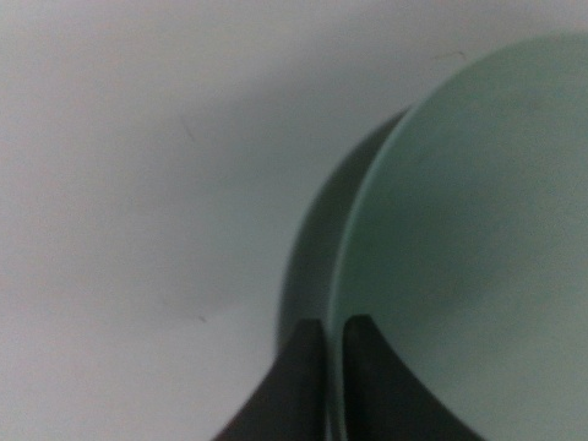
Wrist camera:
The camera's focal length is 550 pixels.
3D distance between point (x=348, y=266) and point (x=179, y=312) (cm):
6
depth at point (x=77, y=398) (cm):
18
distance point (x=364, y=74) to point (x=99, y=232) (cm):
12
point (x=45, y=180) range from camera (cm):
19
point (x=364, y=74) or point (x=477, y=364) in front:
point (x=477, y=364)
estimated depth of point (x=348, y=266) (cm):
16
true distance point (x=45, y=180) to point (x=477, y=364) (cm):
15
